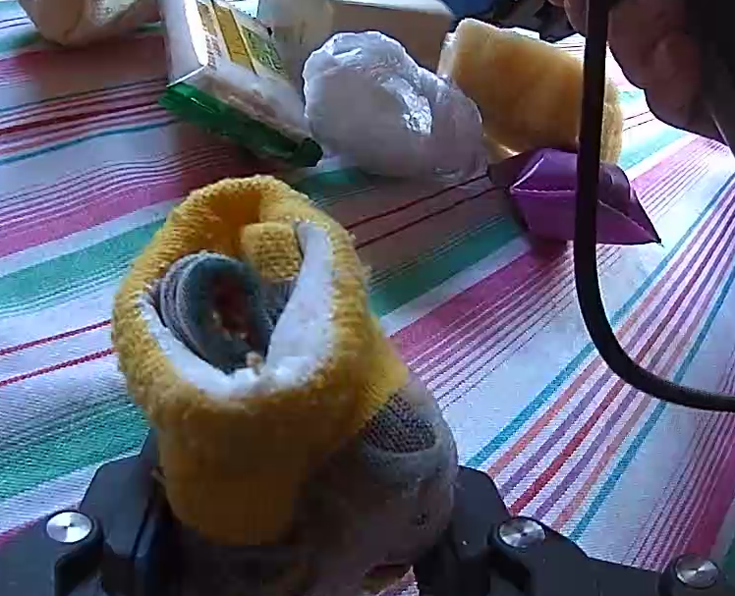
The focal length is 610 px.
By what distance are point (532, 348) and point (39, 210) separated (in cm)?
15.1

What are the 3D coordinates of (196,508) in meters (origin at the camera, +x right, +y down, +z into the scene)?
(-0.023, 0.029, 0.077)

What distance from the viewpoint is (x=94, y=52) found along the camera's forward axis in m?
0.217

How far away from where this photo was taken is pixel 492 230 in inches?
8.52

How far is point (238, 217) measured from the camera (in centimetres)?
9.8

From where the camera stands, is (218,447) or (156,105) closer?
(218,447)

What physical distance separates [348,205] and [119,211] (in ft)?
0.245

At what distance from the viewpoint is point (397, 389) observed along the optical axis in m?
0.085

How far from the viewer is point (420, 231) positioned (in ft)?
0.661

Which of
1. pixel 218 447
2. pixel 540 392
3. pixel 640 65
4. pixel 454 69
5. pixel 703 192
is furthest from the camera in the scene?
pixel 703 192

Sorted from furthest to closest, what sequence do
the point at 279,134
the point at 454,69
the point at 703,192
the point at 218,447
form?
the point at 703,192 > the point at 454,69 > the point at 279,134 > the point at 218,447

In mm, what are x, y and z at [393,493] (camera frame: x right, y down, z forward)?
(4, 26, 79)

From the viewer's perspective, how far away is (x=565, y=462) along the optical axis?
15.3 centimetres

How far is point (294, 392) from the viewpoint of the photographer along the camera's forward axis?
0.071 meters

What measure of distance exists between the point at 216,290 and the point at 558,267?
0.513 ft

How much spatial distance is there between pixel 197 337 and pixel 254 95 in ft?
0.414

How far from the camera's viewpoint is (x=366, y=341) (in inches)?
3.18

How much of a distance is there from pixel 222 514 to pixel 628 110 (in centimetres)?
39.3

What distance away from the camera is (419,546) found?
0.085 meters

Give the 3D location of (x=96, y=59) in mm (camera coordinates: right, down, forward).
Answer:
(-109, -97, 214)

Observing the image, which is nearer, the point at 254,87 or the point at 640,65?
the point at 640,65

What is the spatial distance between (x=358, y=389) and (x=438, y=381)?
8.4 cm

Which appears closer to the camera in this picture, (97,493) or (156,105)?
(97,493)
